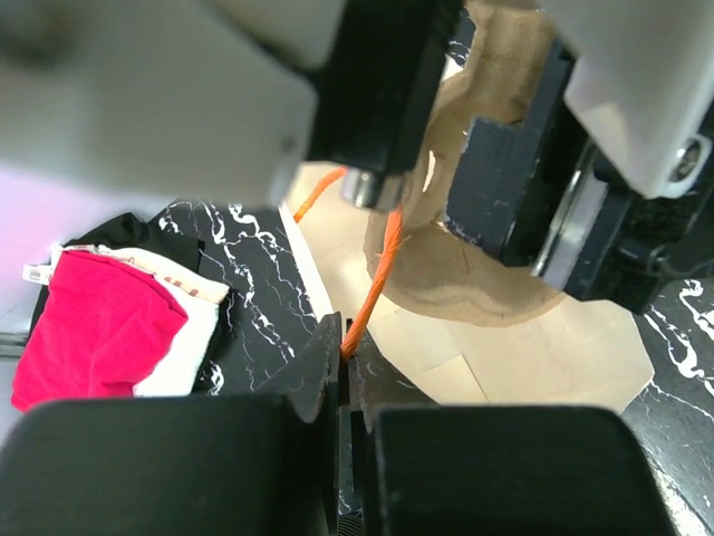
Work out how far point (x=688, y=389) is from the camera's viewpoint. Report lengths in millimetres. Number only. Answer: 378
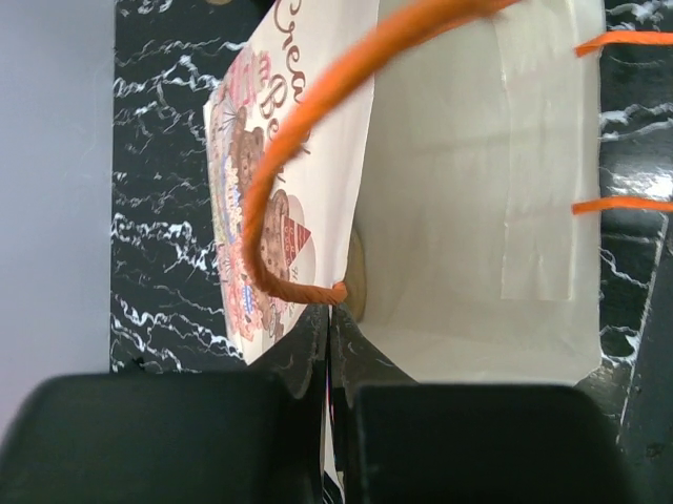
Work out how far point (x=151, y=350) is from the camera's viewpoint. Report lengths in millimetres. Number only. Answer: 618
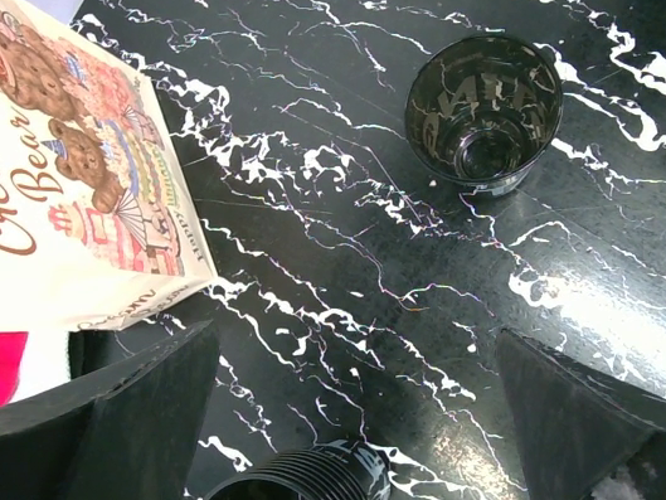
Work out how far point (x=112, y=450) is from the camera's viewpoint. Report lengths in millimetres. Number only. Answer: 89
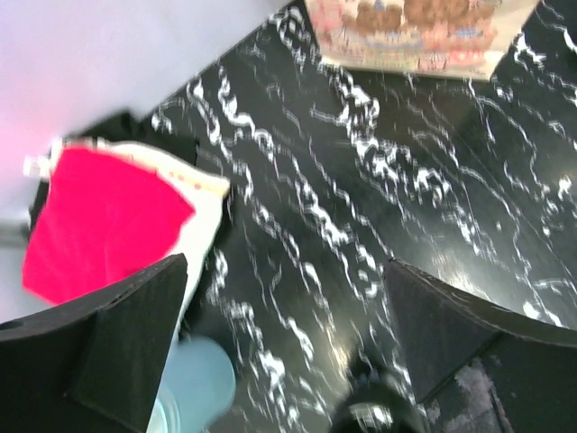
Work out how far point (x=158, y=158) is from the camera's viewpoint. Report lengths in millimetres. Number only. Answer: 489
